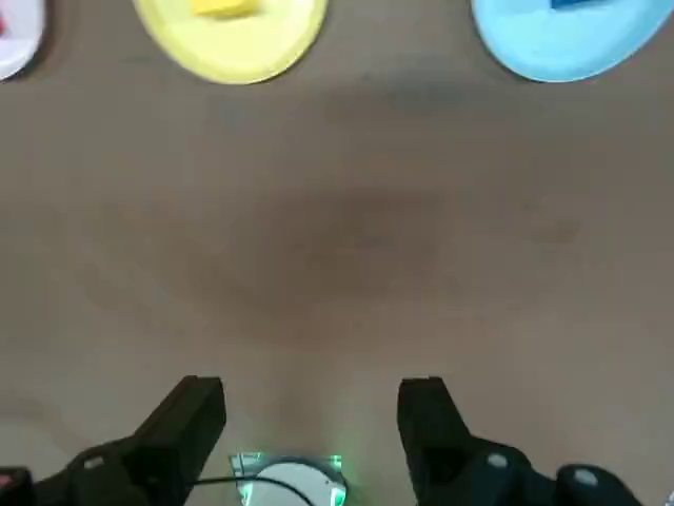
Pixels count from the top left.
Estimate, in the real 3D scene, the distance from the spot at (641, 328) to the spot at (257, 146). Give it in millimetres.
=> 553
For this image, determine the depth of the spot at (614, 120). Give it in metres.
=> 0.424
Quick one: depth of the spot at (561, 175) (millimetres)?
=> 454
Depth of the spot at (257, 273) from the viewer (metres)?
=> 0.536
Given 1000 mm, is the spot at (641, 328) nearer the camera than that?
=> yes
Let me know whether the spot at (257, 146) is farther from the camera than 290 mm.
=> yes
